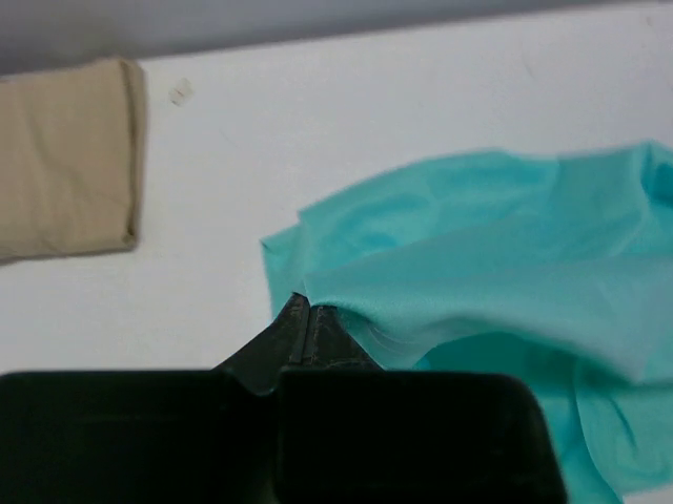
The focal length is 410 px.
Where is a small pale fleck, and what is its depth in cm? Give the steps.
Pixel: (181, 93)
Opposite edges: (172, 101), (190, 83)
Size in the image = √((190 − 172)² + (101 − 83)²) = 25 px
Real size ≈ 2.9 cm
Distance from the camera = focal length × real size / size in the image = 410 × 2.9 / 25 = 47.6 cm
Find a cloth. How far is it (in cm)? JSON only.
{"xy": [70, 123], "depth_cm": 43.0}
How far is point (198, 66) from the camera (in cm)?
46.3
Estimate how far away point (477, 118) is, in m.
0.409
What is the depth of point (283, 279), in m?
0.386
